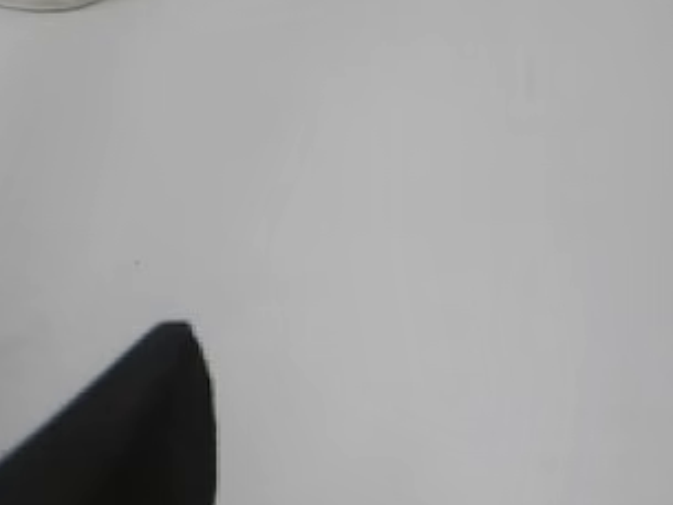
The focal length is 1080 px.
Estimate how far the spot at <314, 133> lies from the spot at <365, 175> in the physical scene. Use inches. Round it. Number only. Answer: 1
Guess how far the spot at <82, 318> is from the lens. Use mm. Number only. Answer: 363
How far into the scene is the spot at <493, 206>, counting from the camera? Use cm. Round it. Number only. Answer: 38
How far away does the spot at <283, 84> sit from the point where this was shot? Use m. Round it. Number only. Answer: 0.42
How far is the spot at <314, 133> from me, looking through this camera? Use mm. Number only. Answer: 401
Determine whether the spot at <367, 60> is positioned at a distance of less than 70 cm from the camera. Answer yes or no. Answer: Yes
